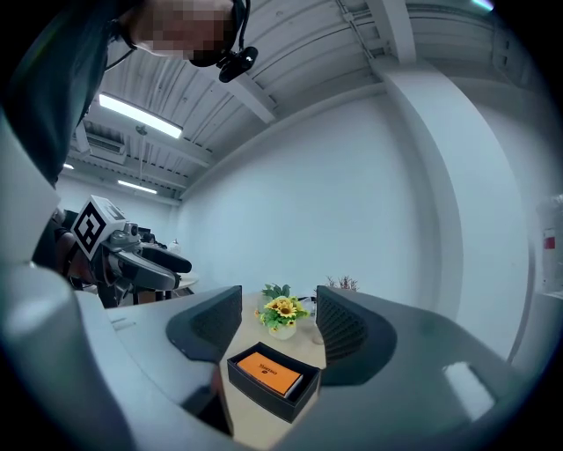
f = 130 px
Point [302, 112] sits 1.19 metres from the camera.
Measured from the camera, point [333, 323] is 0.07 metres away.
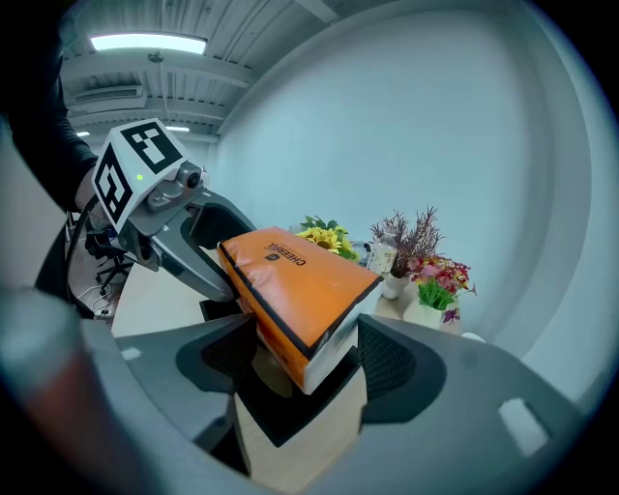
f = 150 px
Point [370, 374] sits 0.06 metres from the camera.
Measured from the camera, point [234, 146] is 2.28 metres away.
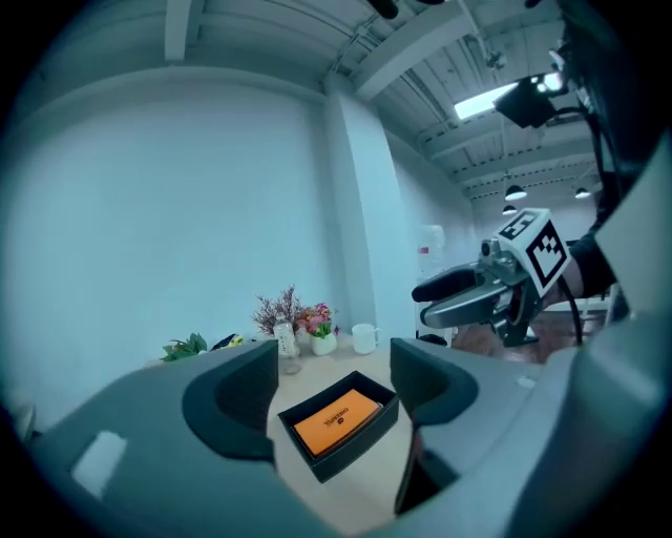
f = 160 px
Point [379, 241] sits 1.04 metres from the camera.
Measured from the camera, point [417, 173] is 2.07 metres away.
